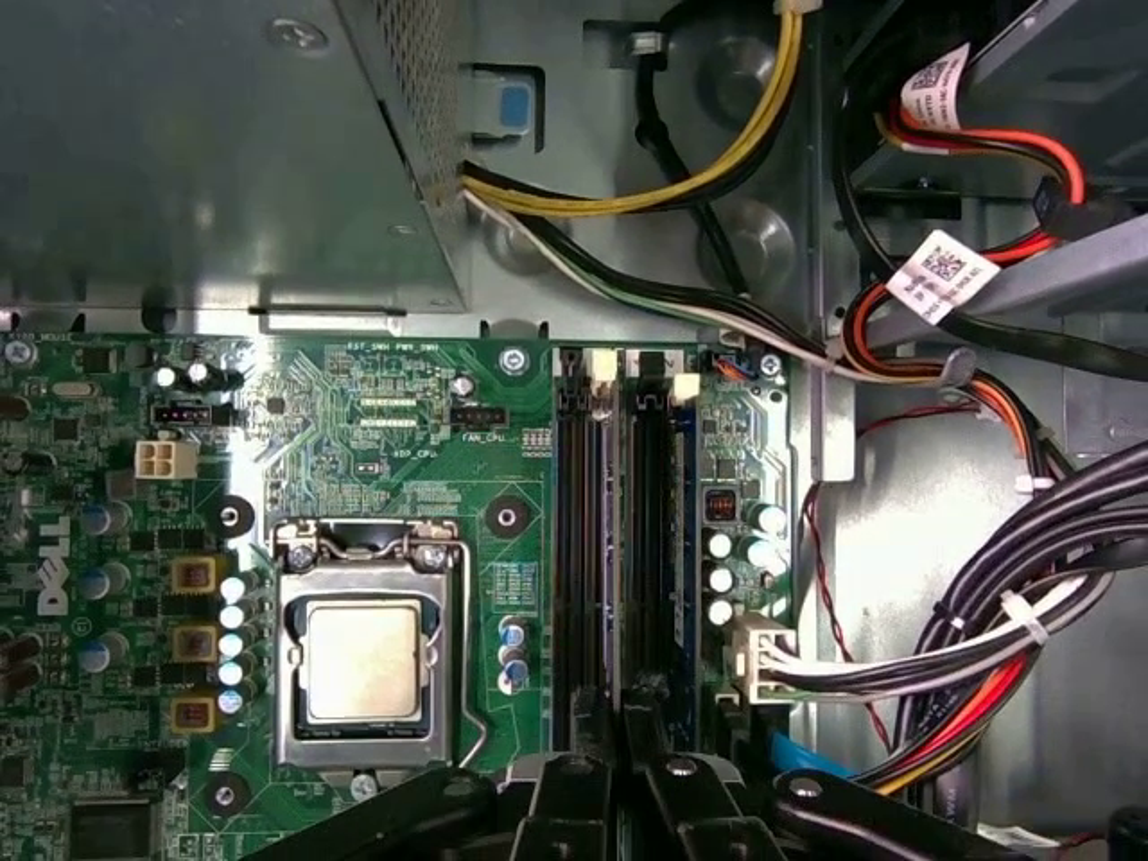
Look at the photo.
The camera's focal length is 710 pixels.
Is the silver square processor socket narrow enough for a 55 millimeters grip?
a) No
b) Yes
=> b
Work out the camera-relative left/right, up/down and forward/back move that takes the motherboard at (313, 569) to the spot where the silver square processor socket at (365, 644) is. Report lengths in millimeters.
=> right by 14 millimeters, down by 20 millimeters and back by 1 millimeter
